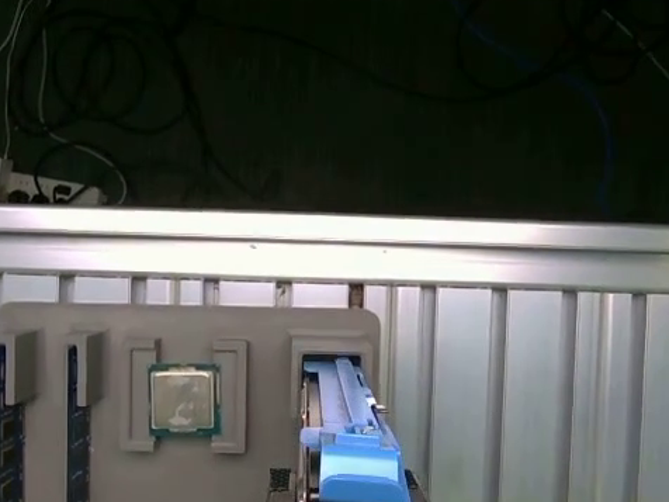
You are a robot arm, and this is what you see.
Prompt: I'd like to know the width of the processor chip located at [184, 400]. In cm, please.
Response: 3.6 centimeters

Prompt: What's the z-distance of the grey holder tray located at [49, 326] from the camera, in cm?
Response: 29.6 centimeters

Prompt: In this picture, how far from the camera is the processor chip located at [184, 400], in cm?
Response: 28.5 centimeters

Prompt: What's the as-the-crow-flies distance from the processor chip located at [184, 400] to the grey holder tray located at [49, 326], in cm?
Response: 8.4 centimeters

